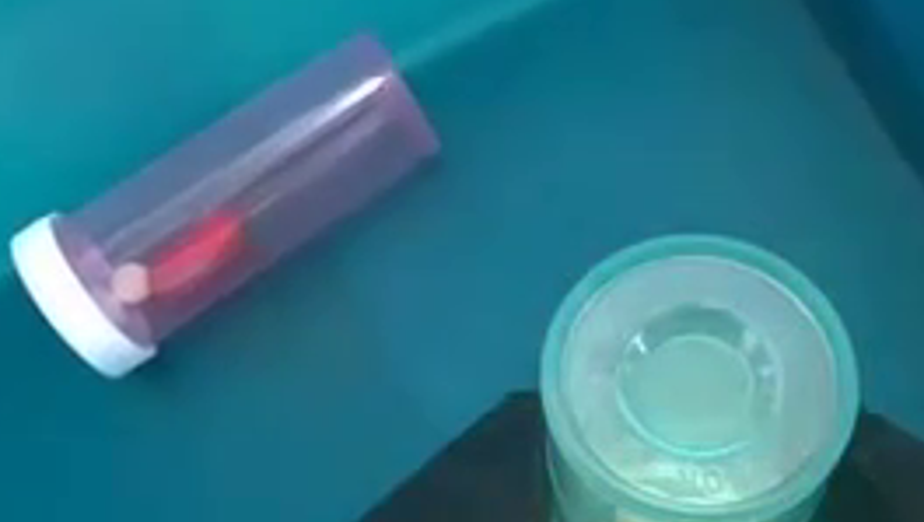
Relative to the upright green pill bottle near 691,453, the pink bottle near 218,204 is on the left in the image.
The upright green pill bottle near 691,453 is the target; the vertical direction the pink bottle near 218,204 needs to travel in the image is down.
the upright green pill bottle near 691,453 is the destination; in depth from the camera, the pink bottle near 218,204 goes closer
